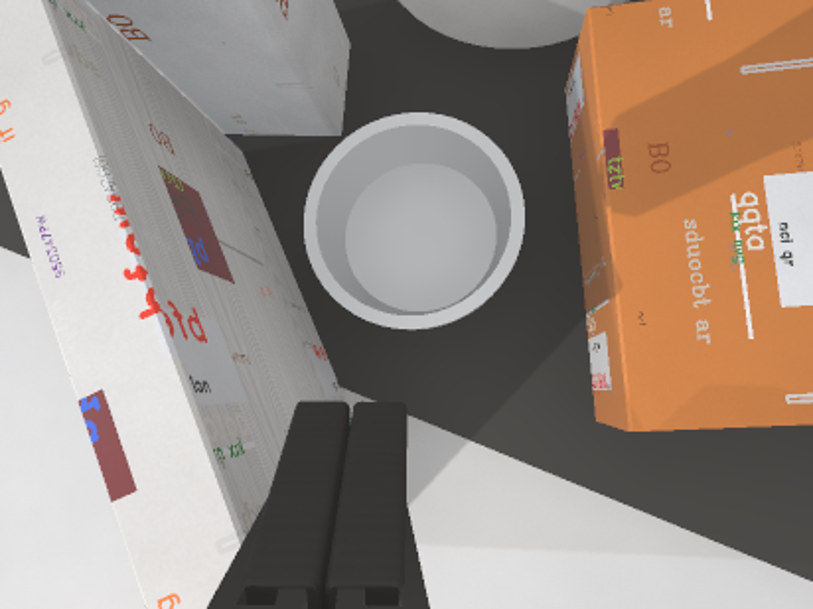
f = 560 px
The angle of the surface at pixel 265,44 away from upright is 0°.
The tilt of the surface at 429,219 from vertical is 90°.
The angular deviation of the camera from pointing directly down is 12°.
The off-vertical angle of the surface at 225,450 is 0°.
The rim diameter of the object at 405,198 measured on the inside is 6.4 centimetres.
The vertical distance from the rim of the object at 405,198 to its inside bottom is 2.2 centimetres.
